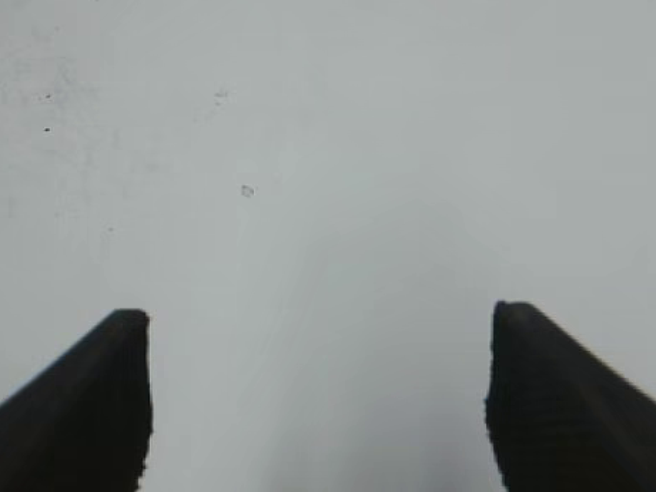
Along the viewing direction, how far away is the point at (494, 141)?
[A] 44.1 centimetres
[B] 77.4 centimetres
[A]

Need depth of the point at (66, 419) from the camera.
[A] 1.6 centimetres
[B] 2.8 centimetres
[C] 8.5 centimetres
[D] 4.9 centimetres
[C]

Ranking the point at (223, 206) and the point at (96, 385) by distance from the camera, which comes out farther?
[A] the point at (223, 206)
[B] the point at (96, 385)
[A]

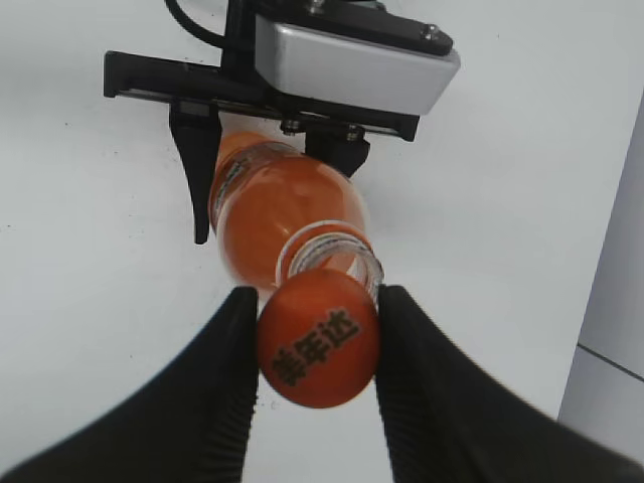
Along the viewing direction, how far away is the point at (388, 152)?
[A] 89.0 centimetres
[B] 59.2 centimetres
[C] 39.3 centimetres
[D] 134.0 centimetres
[C]

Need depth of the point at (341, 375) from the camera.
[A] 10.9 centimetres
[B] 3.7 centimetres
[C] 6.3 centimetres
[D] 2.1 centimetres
[A]

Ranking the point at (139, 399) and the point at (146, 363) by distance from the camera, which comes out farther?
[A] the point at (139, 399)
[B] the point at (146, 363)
[B]

